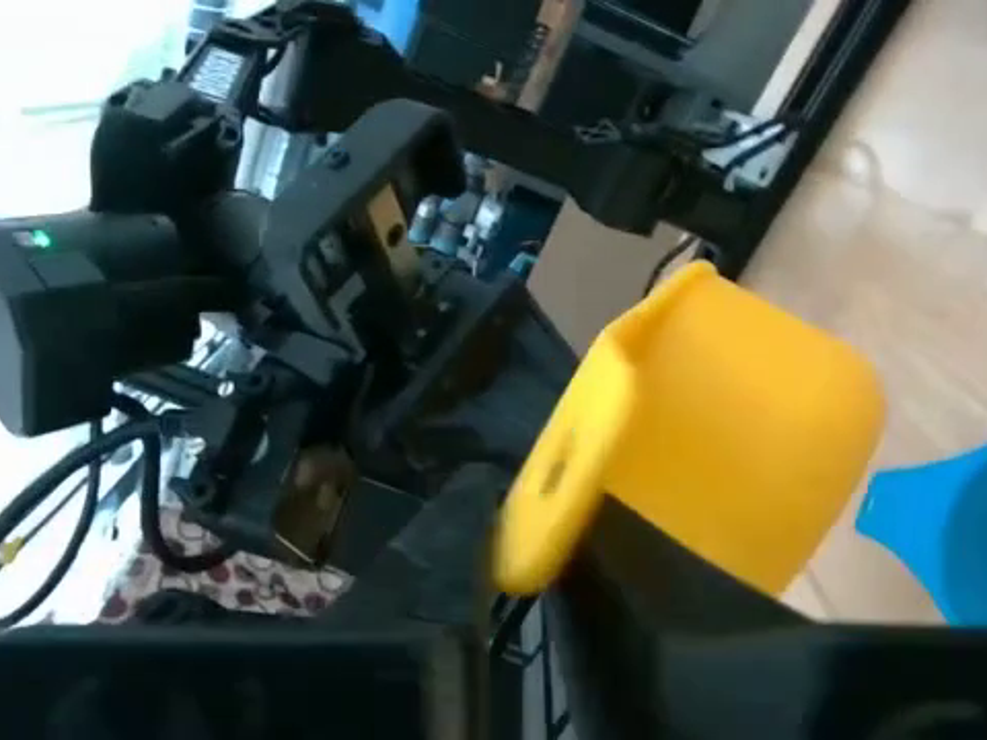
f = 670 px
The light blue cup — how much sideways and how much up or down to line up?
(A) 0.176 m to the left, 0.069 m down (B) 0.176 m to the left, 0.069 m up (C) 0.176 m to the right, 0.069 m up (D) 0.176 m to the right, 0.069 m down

D

